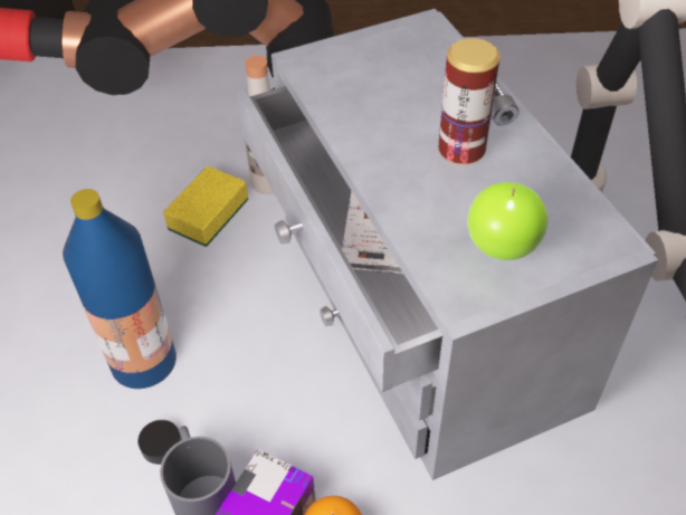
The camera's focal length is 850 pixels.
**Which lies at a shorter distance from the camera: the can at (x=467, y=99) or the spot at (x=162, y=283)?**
The can at (x=467, y=99) is in front.

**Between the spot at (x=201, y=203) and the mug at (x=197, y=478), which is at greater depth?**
The spot at (x=201, y=203) is farther.

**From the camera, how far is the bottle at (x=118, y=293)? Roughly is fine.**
Close to 95 centimeters.

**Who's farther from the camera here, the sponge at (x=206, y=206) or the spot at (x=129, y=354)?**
The more distant is the sponge at (x=206, y=206).

